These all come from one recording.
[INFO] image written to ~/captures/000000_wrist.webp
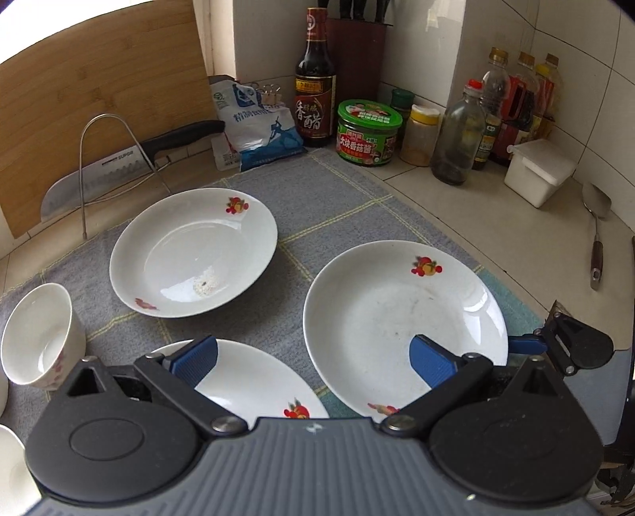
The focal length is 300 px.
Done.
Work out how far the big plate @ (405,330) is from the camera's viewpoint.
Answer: 25.2 cm.
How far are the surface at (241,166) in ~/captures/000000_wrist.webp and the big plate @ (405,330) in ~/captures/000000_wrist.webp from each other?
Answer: 33.0 cm.
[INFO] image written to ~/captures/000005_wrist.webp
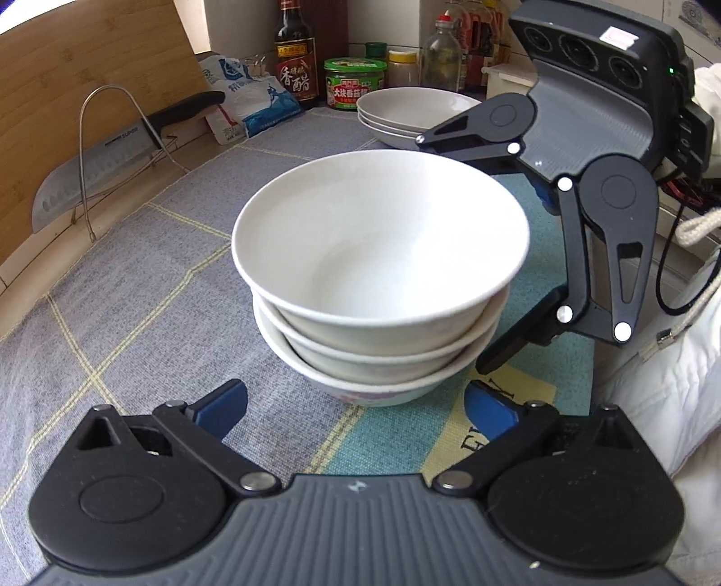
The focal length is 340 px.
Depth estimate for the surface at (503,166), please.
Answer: 16.6 cm.
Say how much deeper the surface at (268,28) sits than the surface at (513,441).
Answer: 37.5 cm.
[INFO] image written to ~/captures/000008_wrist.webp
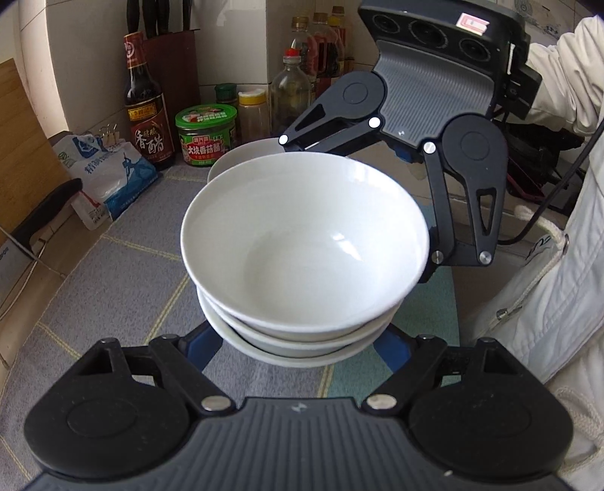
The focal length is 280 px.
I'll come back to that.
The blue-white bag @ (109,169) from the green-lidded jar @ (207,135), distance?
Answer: 15.8 cm.
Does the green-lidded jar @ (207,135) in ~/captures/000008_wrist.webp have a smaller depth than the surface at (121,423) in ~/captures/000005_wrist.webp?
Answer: No.
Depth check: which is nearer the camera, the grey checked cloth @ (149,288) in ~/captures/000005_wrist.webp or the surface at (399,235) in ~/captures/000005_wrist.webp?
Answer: The surface at (399,235) in ~/captures/000005_wrist.webp.
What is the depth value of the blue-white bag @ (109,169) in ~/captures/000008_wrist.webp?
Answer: 32.3 cm.
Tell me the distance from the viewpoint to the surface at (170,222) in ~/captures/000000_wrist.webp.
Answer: 32.1 cm.
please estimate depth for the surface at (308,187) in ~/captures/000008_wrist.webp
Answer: 15.5 cm.
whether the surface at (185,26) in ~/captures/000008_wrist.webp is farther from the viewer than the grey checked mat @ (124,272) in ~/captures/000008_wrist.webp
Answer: Yes.
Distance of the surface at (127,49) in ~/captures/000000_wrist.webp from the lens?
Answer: 25.9 cm.
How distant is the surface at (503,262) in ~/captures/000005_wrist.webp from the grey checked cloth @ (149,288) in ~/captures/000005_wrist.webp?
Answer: 24.0 cm.
